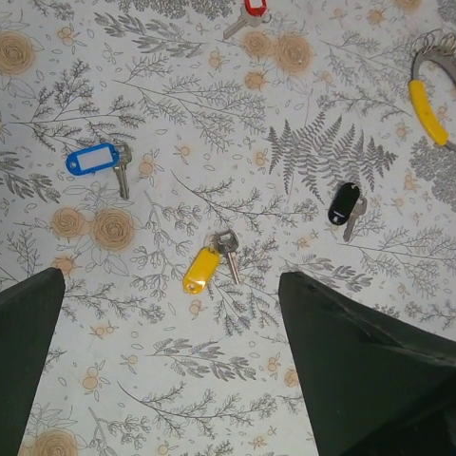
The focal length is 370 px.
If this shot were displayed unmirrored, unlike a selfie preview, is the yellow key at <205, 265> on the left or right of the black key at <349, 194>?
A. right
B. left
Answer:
B
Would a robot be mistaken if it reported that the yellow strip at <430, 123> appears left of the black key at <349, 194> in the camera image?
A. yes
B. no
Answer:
A
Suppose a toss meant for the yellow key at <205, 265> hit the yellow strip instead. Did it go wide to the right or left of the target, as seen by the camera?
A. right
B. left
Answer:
A
